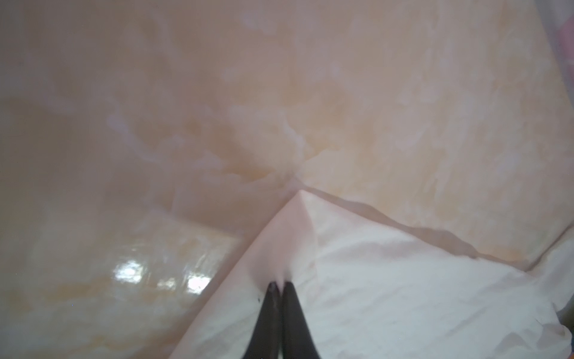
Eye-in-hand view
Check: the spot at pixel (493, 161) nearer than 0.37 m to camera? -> yep
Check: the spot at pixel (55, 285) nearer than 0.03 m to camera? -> nope
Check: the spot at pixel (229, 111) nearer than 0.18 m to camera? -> yep
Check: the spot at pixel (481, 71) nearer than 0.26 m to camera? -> yep
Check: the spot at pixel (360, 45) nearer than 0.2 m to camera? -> yep
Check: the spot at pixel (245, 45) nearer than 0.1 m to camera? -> yep
